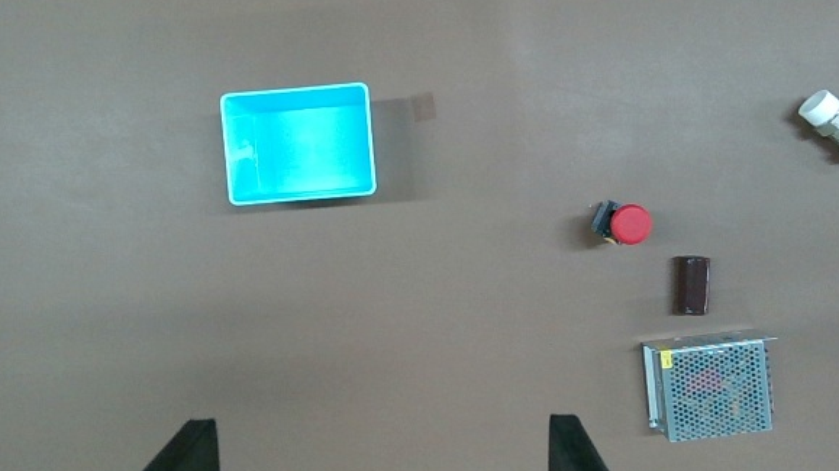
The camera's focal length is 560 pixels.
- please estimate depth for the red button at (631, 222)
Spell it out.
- Fifty-four centimetres.
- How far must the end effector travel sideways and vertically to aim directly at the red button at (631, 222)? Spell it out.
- Twenty-one centimetres right / three centimetres up.
